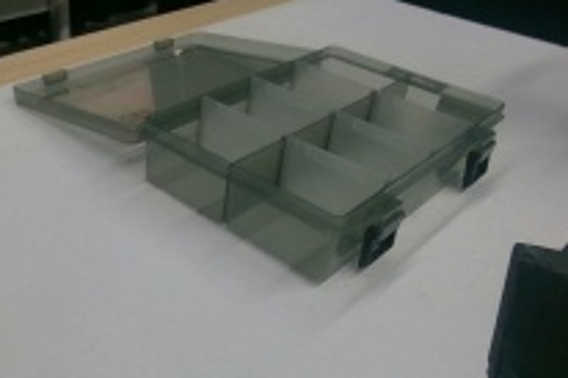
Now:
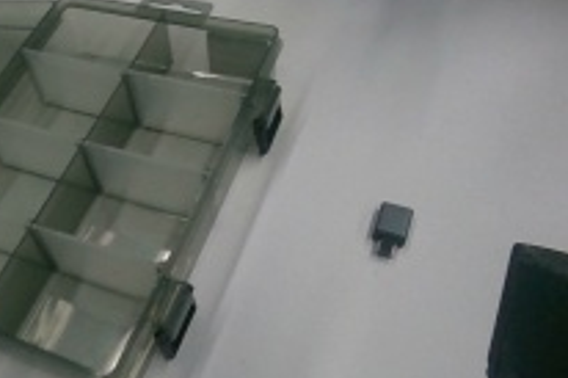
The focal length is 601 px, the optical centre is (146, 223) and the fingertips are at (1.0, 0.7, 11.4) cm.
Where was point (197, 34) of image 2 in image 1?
[431, 96]
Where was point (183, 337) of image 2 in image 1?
[375, 259]
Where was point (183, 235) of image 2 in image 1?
[409, 174]
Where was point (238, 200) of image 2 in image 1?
[437, 208]
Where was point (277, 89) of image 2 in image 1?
[492, 142]
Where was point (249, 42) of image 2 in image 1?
[474, 110]
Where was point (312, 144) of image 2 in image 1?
[507, 198]
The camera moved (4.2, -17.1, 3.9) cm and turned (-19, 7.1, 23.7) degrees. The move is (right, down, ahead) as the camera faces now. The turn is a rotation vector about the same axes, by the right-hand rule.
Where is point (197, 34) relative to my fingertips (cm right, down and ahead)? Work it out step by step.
Same point in image 1: (431, 96)
Lens distortion: small
Corrected for the turn = (431, 96) rotated by (19, -7.1, -23.7) degrees = (259, -228)
Parallax in y = -228 - 34 = -262 px
Pixels from centre = -228 - 223 = -451 px
Depth = (focal length × move down - pixels from centre × move ahead) / parallax = (601 × (-17.1) - (-451) × 3.9) / (-262) = (-10277.1 - (-1758.9)) / (-262) = -8518.2 / (-262) = 32.5 cm
Right of the camera = (x - centre x) × depth / focal length = (197 - 146) × 32.5 / 601 = 2.8 cm
Down from the camera = (y - centre y) × depth / focal length = (34 - 223) × 32.5 / 601 = -10.2 cm
From the fingertips = (right, down, depth) - fingertips = (2.8, -10.2, 32.5) - (1.0, 0.7, 11.4) = (1.8, -10.9, 21.1) cm
Is that point where the fingertips would close? no
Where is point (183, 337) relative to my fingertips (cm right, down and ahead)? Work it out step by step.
Same point in image 1: (375, 259)
Lens distortion: small
Corrected for the turn = (375, 259) rotated by (19, -7.1, -23.7) degrees = (259, -20)
Parallax in y = -20 - 337 = -357 px
Pixels from centre = -20 - 223 = -243 px
Depth = (focal length × move down - pixels from centre × move ahead) / parallax = (601 × (-17.1) - (-243) × 3.9) / (-357) = (-10277.1 - (-947.7)) / (-357) = -9329.4 / (-357) = 26.1 cm
Right of the camera = (x - centre x) × depth / focal length = (183 - 146) × 26.1 / 601 = 1.6 cm
Down from the camera = (y - centre y) × depth / focal length = (337 - 223) × 26.1 / 601 = 5.0 cm
From the fingertips = (right, down, depth) - fingertips = (1.6, 5.0, 26.1) - (1.0, 0.7, 11.4) = (0.6, 4.3, 14.7) cm
Is that point where the fingertips would close? no
